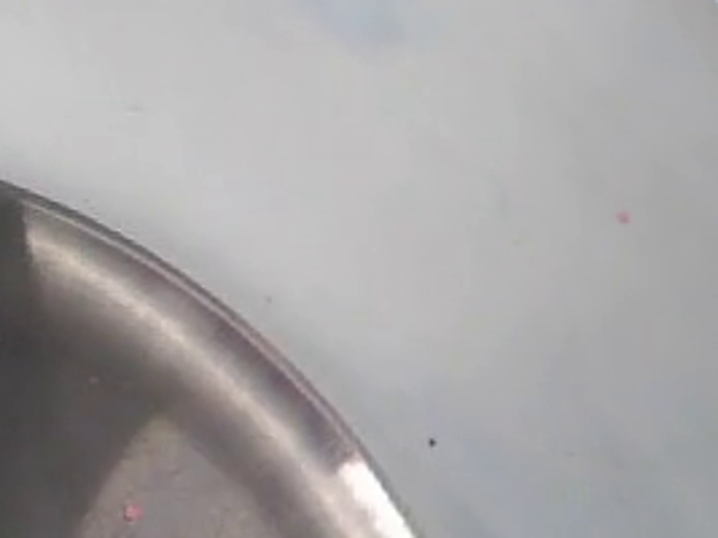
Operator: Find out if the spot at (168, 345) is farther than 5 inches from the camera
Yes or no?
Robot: yes
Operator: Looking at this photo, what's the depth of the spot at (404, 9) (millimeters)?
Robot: 487 millimeters
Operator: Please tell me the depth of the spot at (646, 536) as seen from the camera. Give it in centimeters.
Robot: 39.8 centimeters
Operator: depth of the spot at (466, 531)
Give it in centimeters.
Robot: 34.5 centimeters
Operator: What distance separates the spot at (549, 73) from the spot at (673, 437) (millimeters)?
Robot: 164 millimeters
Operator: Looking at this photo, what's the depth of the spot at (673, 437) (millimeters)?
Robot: 440 millimeters
